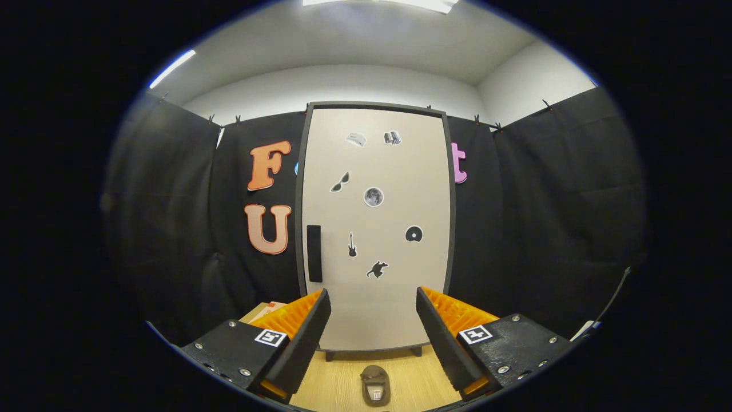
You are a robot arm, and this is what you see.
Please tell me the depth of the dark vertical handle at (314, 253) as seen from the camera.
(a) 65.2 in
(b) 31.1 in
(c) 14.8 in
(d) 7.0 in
(c)
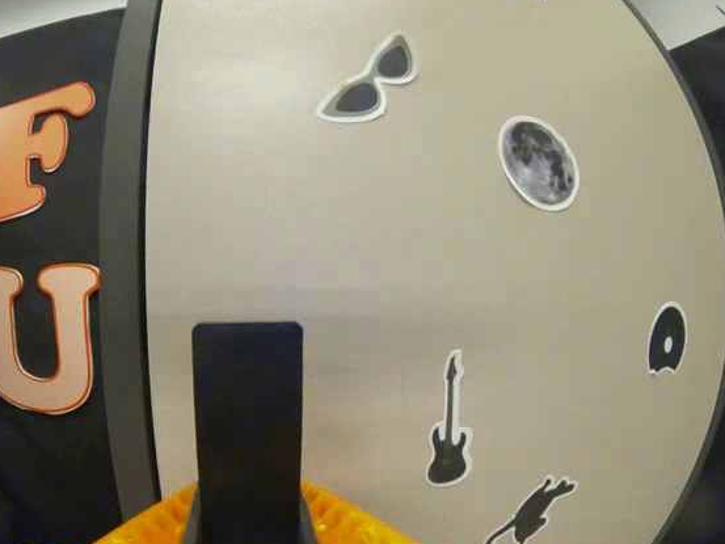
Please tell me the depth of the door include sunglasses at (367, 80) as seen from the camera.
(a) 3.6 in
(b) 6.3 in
(b)
